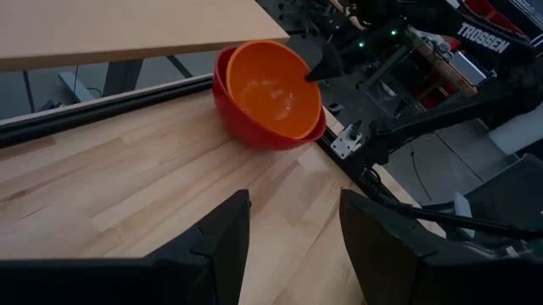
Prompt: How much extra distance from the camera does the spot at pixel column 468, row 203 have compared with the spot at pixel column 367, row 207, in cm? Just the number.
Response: 142.7

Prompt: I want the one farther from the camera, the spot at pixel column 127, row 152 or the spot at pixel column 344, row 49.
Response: spot at pixel column 344, row 49

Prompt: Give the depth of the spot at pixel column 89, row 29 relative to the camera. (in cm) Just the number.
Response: 47.9

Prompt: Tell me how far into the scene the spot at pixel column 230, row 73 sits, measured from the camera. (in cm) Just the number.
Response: 52.2

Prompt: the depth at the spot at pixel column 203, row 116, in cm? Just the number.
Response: 56.4

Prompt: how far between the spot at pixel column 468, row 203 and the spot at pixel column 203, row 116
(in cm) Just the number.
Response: 159.5

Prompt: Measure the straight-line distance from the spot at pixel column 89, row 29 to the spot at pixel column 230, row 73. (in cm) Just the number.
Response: 25.5

